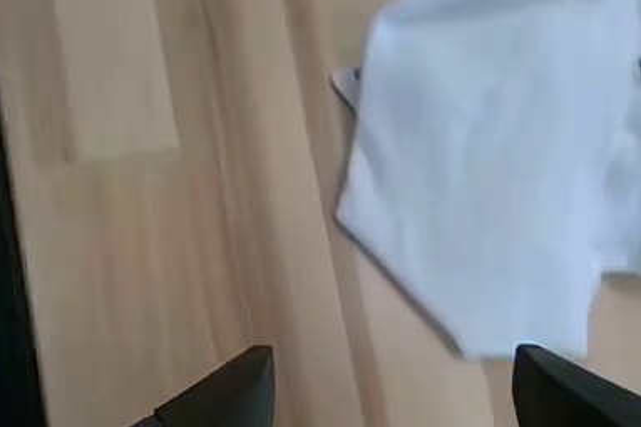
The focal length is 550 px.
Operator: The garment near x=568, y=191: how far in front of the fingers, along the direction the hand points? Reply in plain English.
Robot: In the gripper's forward direction, the gap from the tips to the garment near x=568, y=191 measures 6.9 centimetres.
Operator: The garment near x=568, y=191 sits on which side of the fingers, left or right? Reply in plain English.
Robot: Compared with the jaws, the garment near x=568, y=191 is off to the right.
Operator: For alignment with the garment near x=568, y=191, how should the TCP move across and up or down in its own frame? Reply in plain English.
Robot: The alignment correction needed for the garment near x=568, y=191 in the gripper's frame is 5.9 centimetres to the right and 2.2 centimetres up.
